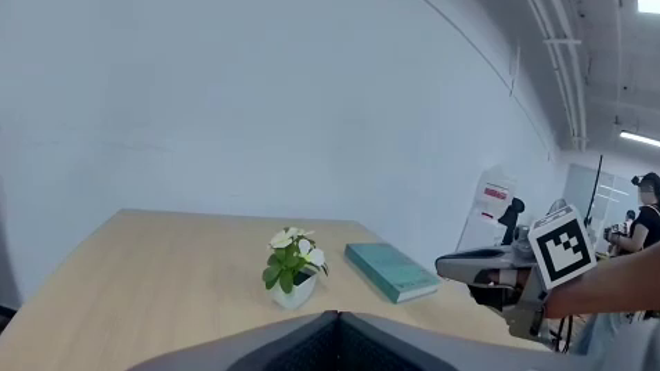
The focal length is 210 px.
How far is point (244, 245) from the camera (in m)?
0.550
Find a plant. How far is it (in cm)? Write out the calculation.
Position in the image: (296, 254)
Endpoints: (263, 271), (315, 246)
Apparent span = √((315 - 263)² + (271 - 246)²) = 58 px
Physical span ≈ 9.8 cm
Distance from the camera = focal length × physical span / apparent span = 210 × 9.8 / 58 = 35.5 cm
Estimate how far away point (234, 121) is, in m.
0.688
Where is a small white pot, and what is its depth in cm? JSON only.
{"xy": [296, 298], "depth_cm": 35.7}
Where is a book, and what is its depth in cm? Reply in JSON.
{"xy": [392, 272], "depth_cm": 51.0}
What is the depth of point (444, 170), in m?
1.305
